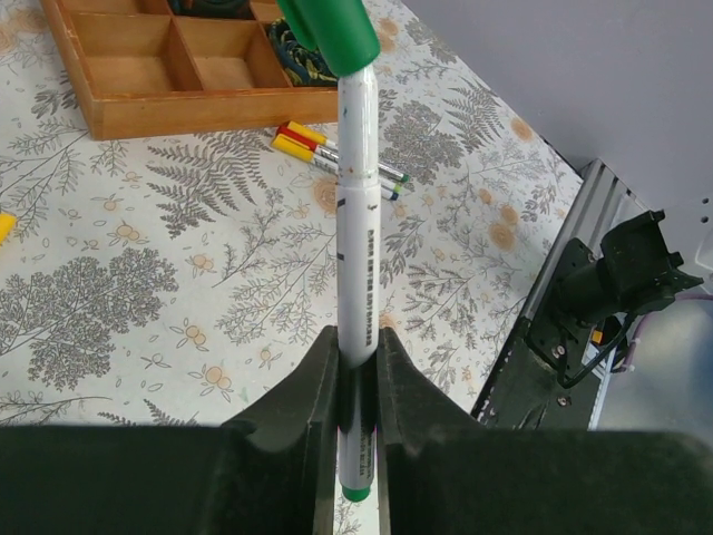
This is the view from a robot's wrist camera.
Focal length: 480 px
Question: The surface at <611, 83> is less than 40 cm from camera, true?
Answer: No

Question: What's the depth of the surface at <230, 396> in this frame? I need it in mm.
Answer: 357 mm

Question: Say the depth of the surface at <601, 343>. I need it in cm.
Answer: 58.2 cm

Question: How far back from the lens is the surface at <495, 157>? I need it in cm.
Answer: 64.0 cm

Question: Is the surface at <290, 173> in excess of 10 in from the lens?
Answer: Yes

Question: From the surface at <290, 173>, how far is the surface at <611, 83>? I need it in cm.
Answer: 51.5 cm

